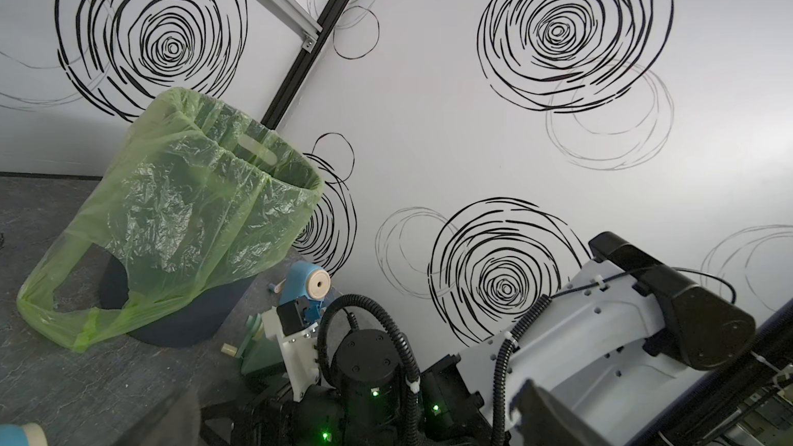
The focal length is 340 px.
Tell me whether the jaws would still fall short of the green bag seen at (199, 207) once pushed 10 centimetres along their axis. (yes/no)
Yes
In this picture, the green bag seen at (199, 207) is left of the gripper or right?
left
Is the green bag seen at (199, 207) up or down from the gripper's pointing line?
Down
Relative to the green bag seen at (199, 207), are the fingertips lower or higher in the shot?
Lower
